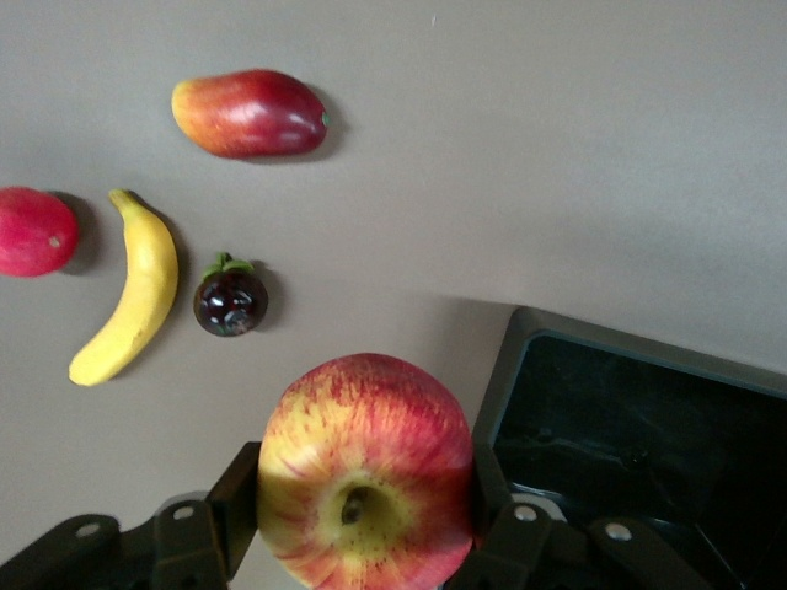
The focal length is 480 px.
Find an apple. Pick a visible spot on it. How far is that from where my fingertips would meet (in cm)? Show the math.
Where the fingertips would meet: at (367, 480), depth ~ 16.4 cm
Apple: at (365, 473), depth ~ 13.0 cm
Forward = object depth - fingertip depth = 13.0 - 16.4 = -3.4 cm
Right of the fingertips ~ 0.2 cm
Down from the fingertips ~ -1.5 cm
Total distance = sqrt(forward**2 + right**2 + down**2) = sqrt((-3.4)**2 + 0.2**2 + (-1.5)**2) = 3.7 cm
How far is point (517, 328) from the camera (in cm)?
37.0
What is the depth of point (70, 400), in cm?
48.5
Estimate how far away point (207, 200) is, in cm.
41.9
